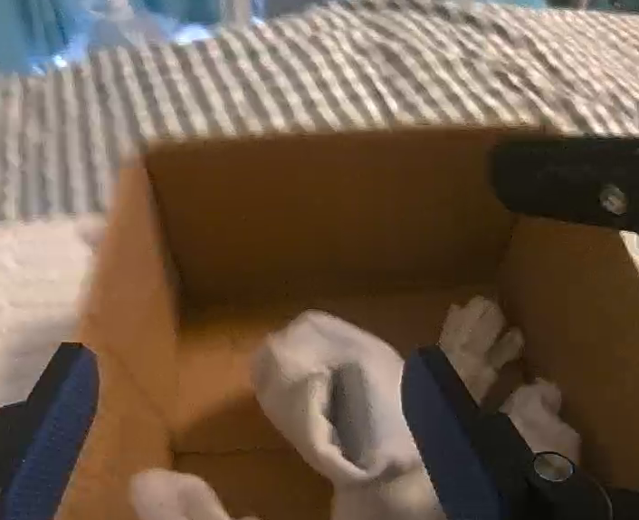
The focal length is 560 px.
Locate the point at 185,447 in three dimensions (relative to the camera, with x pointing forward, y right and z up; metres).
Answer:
(0.243, -0.060, -0.087)

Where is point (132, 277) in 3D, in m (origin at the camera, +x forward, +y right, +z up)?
(0.206, -0.071, -0.007)

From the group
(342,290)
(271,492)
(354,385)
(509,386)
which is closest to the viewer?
(354,385)

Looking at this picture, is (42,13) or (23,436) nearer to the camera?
(23,436)

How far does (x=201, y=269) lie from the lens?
0.276m

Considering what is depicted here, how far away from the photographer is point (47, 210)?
0.336 meters

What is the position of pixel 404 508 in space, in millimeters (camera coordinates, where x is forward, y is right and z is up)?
(183, 32, -88)

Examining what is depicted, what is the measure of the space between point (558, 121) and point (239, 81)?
0.253 metres

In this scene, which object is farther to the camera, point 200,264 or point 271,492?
point 200,264

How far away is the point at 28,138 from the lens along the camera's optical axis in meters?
0.389

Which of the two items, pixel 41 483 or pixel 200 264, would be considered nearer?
pixel 41 483

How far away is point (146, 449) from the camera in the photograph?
0.666 feet

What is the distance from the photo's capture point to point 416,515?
0.182 meters

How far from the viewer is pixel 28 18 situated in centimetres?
170.6

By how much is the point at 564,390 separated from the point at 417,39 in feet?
1.121

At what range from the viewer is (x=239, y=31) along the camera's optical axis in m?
0.467

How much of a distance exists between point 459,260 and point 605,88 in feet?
0.948

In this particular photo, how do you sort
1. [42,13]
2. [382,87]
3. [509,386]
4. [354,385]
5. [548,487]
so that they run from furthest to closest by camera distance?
[42,13] > [382,87] > [509,386] > [354,385] > [548,487]

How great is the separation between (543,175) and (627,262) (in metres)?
0.092

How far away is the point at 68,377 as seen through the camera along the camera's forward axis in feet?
0.314

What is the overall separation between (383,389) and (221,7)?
1927 millimetres

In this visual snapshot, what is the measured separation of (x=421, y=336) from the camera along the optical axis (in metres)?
0.278

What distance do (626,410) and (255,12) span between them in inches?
79.13
